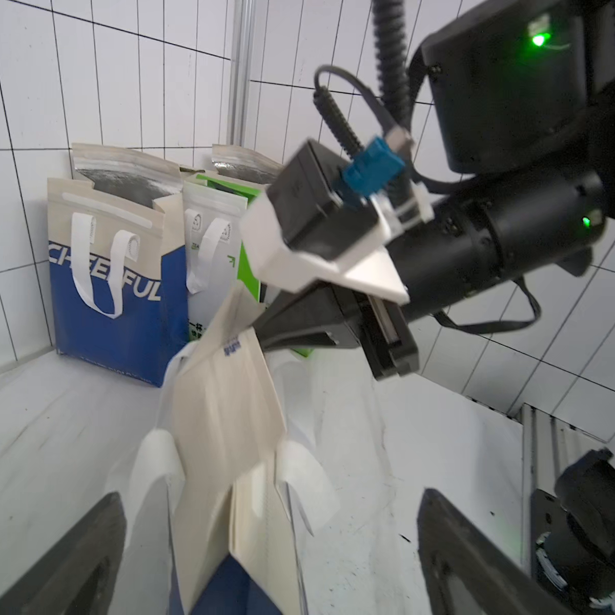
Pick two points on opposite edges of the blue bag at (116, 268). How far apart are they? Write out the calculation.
Physical size: about 24.7 cm
Edges: (114, 196), (121, 372)
Size in pixels = sqrt((121 - 114)^2 + (372 - 196)^2) = 176 px
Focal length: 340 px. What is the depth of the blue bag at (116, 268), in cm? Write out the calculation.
Depth = focal length * physical size / size in pixels = 340 * 24.7 / 176 = 47.7 cm
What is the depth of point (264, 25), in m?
0.69
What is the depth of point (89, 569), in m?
0.08
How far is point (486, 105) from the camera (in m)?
0.15
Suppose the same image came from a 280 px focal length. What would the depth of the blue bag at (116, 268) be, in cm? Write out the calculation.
Depth = focal length * physical size / size in pixels = 280 * 24.7 / 176 = 39.3 cm
